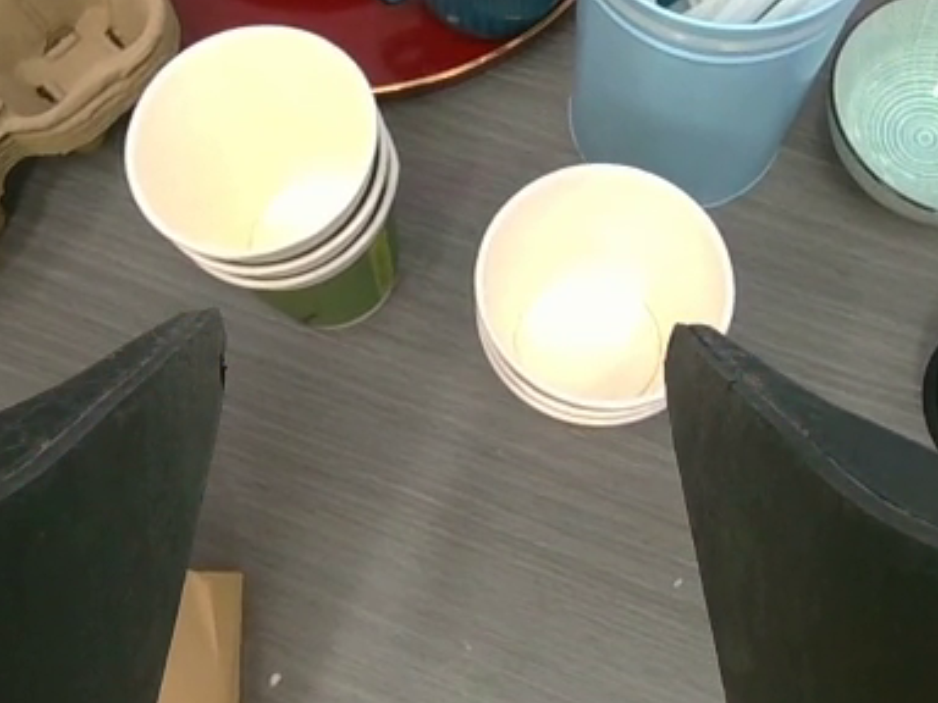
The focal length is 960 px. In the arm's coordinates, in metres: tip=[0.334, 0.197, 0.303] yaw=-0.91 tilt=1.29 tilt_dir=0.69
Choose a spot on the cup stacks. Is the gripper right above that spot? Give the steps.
Cup stacks: pixel (260, 150)
Going straight down, the gripper lands at: (507, 545)
Offset right in the picture ≈ -0.077 m
Offset up in the picture ≈ 0.114 m
Picture right, in the arm's axes = (cos(yaw), sin(yaw)) = (cos(-0.91), sin(-0.91)) = (0.614, -0.790)
Picture up, in the arm's axes = (-sin(yaw), cos(yaw)) = (0.790, 0.614)
Move = offset right × picture right + offset up × picture up = -0.077 × (0.614, -0.790) + 0.114 × (0.790, 0.614) = (0.043, 0.131) m
Goal = tip + move = (0.334, 0.197) + (0.043, 0.131) = (0.377, 0.328) m
Distance to move = √(0.043² + 0.131²) = 0.138 m
Lined up (within 0.02 m)? 0.138 ≥ 0.02, so no
